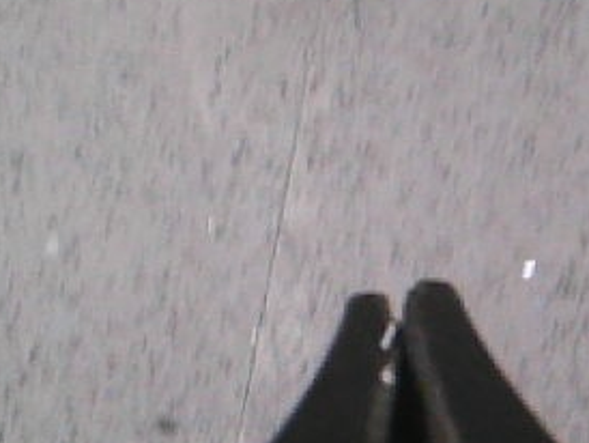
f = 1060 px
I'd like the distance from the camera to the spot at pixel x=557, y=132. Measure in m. The camera is 0.316 meters from the spot at pixel x=557, y=132.
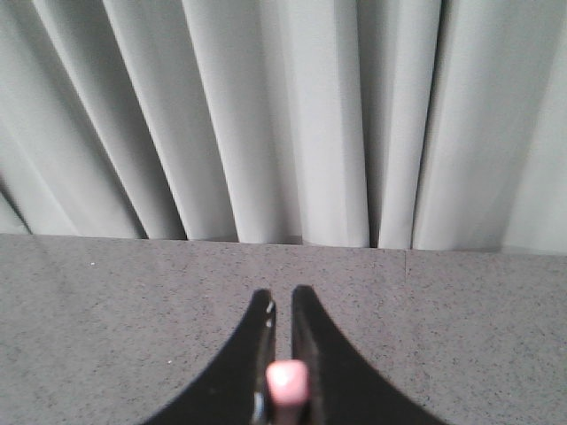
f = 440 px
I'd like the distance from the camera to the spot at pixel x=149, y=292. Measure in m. The camera is 0.571 meters from the spot at pixel x=149, y=292.
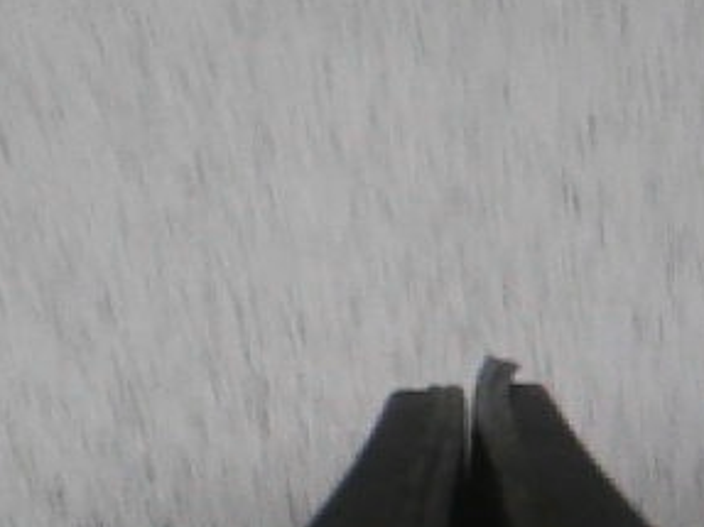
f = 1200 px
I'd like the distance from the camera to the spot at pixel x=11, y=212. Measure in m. The camera is 0.309 meters from the spot at pixel x=11, y=212.
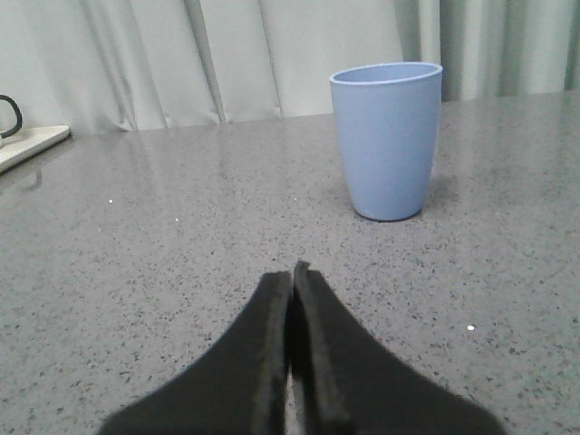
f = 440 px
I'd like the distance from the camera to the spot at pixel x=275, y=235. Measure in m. The camera is 0.338 meters from the spot at pixel x=275, y=235.
